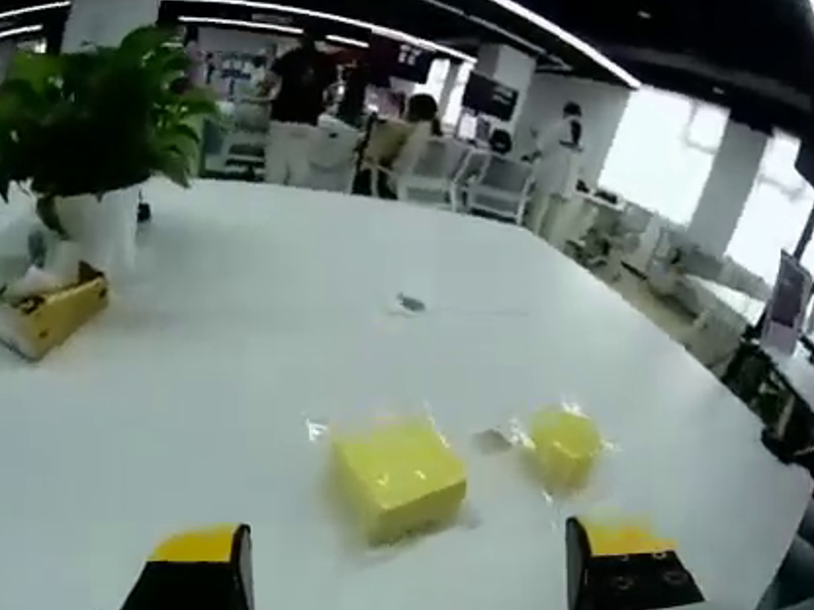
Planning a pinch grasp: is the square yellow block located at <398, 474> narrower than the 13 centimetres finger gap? Yes.
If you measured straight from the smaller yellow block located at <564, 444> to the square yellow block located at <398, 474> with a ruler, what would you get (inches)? 7.2
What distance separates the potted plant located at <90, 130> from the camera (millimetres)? 302
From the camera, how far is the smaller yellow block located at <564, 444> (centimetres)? 38.0
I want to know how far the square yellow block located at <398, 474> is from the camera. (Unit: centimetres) 29.3
